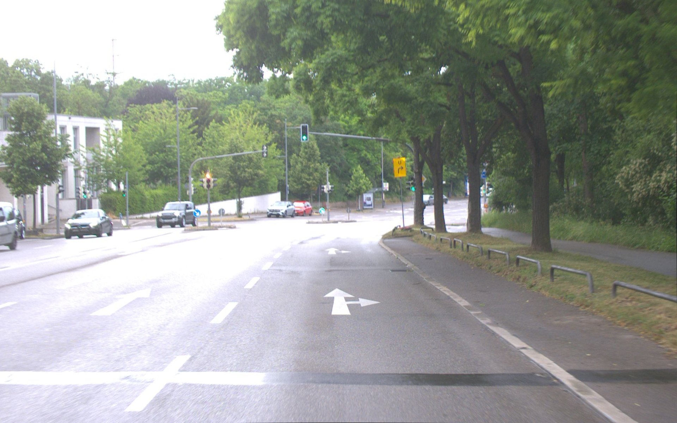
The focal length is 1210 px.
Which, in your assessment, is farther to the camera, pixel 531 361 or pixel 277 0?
pixel 277 0

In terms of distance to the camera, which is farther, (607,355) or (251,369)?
(607,355)

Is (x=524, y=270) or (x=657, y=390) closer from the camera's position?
(x=657, y=390)

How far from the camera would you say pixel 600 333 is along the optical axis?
45.5 ft

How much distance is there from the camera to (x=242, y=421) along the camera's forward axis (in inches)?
341

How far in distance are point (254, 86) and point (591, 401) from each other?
21532 millimetres

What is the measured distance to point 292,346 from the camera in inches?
526

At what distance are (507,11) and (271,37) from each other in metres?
10.4

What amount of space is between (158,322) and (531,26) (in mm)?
6537

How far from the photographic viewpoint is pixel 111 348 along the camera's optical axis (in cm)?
1313

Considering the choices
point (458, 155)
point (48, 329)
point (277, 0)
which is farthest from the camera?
point (458, 155)

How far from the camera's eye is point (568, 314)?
1634cm

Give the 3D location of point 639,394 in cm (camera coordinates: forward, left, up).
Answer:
(976, -245, -150)

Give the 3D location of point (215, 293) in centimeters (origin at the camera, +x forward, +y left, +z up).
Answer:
(2125, 212, -150)

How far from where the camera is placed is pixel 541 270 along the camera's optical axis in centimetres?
2319

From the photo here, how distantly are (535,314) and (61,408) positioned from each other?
8.76 meters

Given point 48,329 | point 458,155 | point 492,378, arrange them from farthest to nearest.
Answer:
point 458,155, point 48,329, point 492,378

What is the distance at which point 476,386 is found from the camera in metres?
10.6

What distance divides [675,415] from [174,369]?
4.66 metres

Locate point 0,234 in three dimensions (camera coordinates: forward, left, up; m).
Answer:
(42.05, 11.70, -0.95)

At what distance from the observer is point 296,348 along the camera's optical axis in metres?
13.2

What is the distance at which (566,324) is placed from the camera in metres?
15.3

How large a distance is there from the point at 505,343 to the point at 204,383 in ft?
14.4
